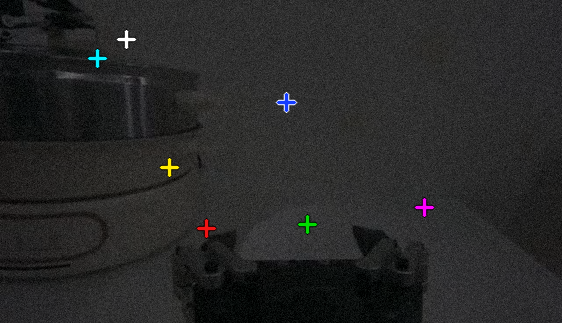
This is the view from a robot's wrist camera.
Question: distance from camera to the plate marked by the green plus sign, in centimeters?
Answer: 43.2

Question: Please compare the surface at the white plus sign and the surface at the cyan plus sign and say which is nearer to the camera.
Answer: surface at the cyan plus sign

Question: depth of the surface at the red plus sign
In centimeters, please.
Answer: 43.5

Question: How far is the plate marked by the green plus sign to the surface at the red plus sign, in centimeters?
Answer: 15.3

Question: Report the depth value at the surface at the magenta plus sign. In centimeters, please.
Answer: 58.8

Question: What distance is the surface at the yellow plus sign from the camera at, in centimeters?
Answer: 34.0

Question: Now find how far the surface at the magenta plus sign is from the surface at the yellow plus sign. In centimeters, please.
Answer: 50.1

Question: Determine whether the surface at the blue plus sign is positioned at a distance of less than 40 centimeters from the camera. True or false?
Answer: False

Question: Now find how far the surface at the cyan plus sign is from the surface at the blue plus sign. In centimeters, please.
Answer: 43.7

